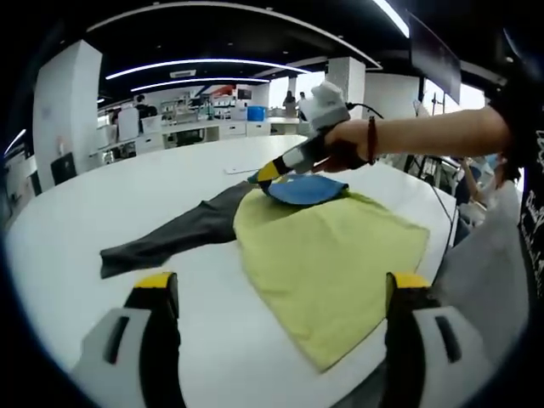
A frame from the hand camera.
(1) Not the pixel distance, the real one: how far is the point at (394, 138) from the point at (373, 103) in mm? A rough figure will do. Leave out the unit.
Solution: 5559
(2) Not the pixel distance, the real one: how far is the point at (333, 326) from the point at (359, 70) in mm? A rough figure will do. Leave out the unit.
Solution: 5398
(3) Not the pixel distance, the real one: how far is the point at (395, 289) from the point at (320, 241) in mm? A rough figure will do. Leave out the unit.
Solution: 223
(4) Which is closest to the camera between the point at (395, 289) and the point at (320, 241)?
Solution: point at (395, 289)
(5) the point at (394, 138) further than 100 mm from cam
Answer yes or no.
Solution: Yes.
